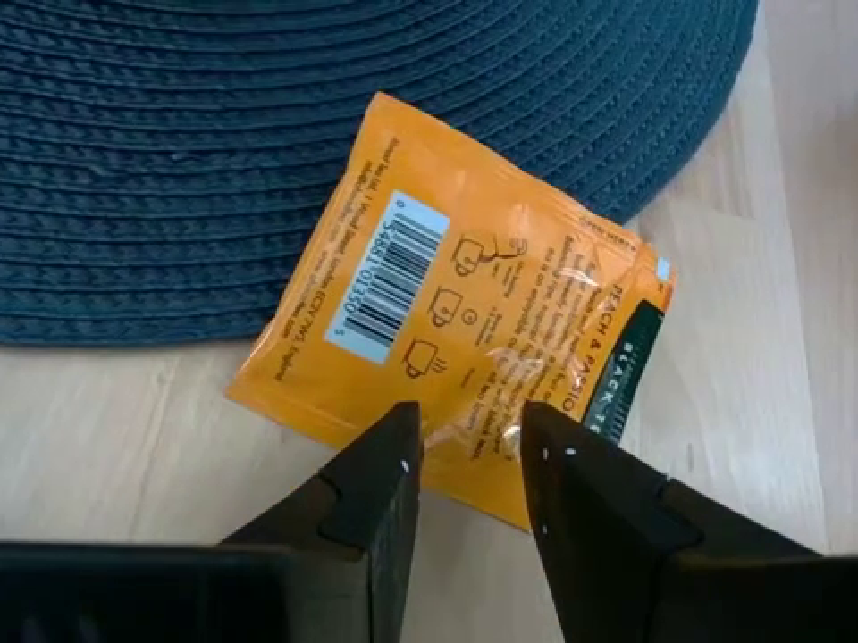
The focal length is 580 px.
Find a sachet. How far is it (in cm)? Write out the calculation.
Position in the image: (447, 333)
Edges: (307, 245), (632, 407)
Size in the image = sqrt((632 - 307)^2 + (407 - 245)^2) = 363 px
True size: about 7.0 cm
Depth = focal length * true size / size in the image = 580 * 7.0 / 363 = 11.2 cm
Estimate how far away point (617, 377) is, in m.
0.115
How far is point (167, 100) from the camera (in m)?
0.117
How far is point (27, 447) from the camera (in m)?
0.091
